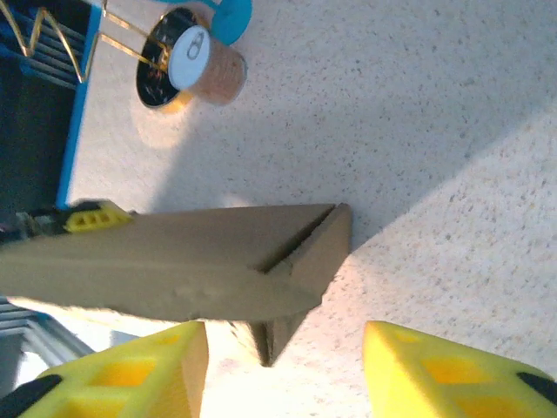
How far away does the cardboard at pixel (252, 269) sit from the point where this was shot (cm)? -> Close to 17.7 centimeters.
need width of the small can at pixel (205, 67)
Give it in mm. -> It measures about 67 millimeters.
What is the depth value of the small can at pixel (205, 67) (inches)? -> Around 15.1 inches.
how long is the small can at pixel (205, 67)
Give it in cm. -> My estimate is 9.6 centimeters.
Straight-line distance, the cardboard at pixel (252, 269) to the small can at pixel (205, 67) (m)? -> The distance is about 0.292 meters.
